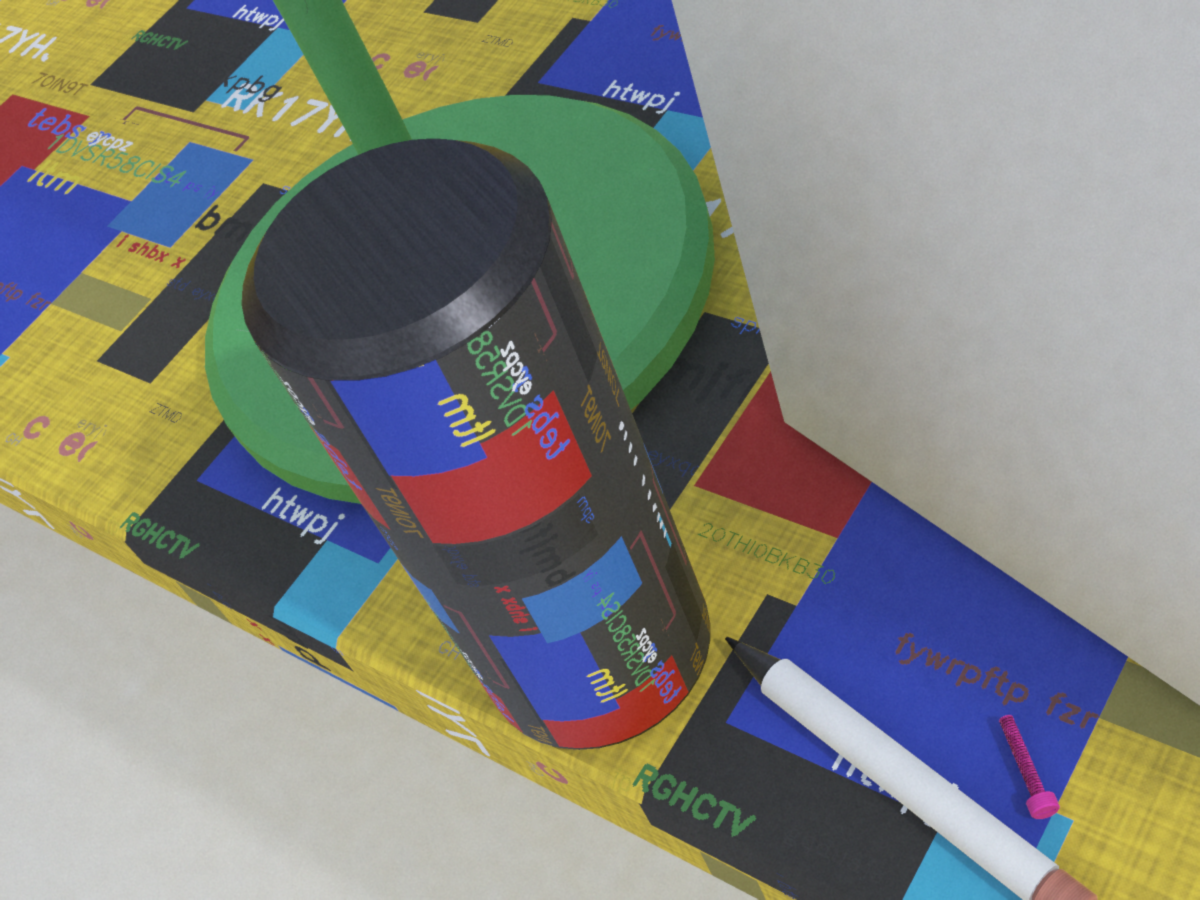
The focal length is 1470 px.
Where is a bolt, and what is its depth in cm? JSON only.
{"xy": [1038, 798], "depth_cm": 28.4}
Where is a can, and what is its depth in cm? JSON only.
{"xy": [484, 431], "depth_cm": 23.7}
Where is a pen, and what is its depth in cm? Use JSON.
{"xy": [911, 781], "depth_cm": 28.9}
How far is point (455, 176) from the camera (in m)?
0.240
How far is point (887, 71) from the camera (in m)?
0.230
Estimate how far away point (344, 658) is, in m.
0.363
